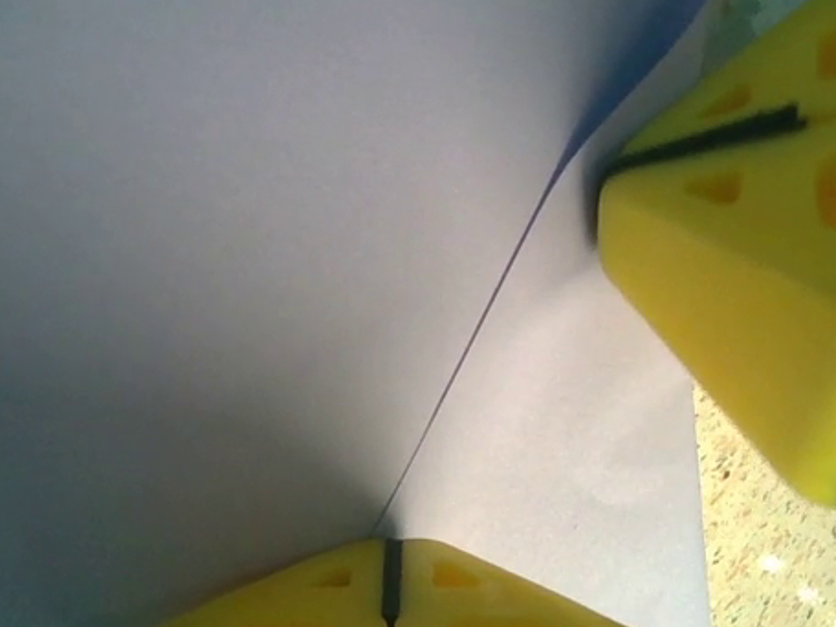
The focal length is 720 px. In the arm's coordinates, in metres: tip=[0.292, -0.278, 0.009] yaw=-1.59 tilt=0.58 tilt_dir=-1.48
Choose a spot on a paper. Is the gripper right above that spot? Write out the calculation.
Paper: at (175, 165)
Spot straight below the gripper: (384, 571)
Gap right in the image ≈ -0.021 m
Gap up in the image ≈ 0.057 m
Image right, in the arm's axes = (cos(yaw), sin(yaw)) = (cos(-1.59), sin(-1.59)) = (-0.019, -1.000)
Image up, in the arm's axes = (-sin(yaw), cos(yaw)) = (1.000, -0.019)
Move = gap right × image right + gap up × image up = -0.021 × (-0.019, -1.000) + 0.057 × (1.000, -0.019) = (0.057, 0.020) m
New position = tip + move = (0.292, -0.278) + (0.057, 0.020) = (0.349, -0.258) m
Distance to move = √(0.057² + 0.020²) = 0.060 m
Lined up (within 0.02 m)? 0.060 ≥ 0.02, so no
